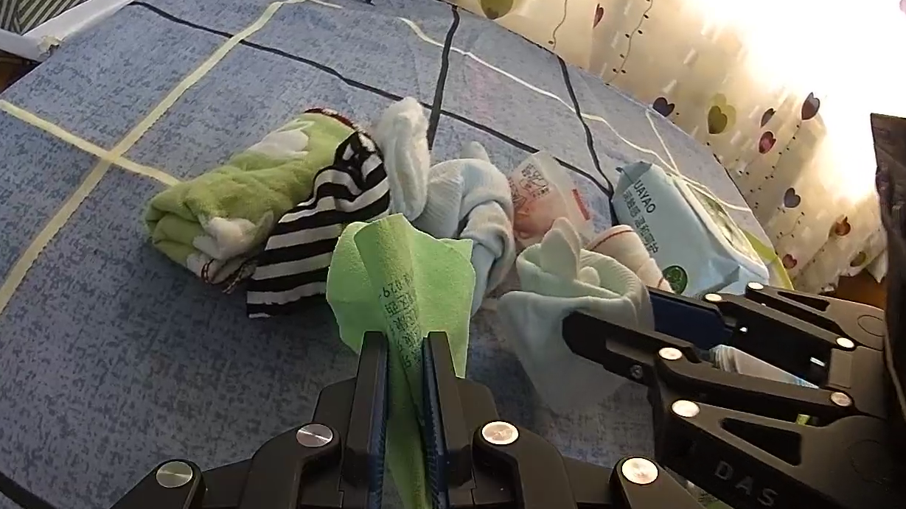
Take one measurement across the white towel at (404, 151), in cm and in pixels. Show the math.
True size ≈ 4.9 cm
Endpoints: (391, 104), (422, 211)
Size in pixels = √((422 − 391)² + (211 − 104)²) = 111 px
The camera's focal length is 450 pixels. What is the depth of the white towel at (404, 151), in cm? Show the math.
Distance = focal length × true size / size in pixels = 450 × 4.9 / 111 = 19.9 cm
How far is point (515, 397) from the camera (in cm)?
19.3
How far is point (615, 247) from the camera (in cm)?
24.0
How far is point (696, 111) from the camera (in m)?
0.671
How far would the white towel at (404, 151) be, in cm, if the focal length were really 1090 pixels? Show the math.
Distance = focal length × true size / size in pixels = 1090 × 4.9 / 111 = 48.1 cm
